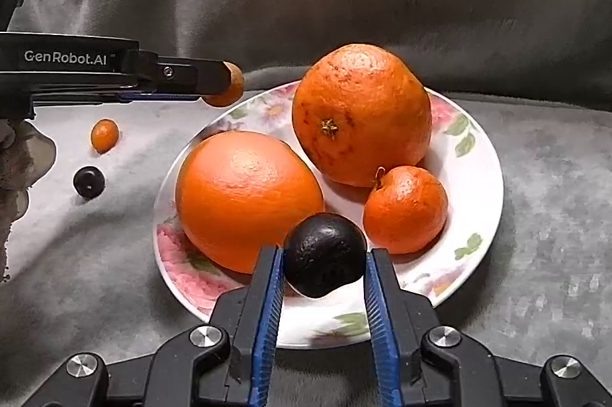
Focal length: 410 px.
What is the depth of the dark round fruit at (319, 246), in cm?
12.9
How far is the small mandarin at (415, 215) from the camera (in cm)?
18.5
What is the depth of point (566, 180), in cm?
20.2
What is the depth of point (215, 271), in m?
0.184
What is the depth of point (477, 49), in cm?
25.7
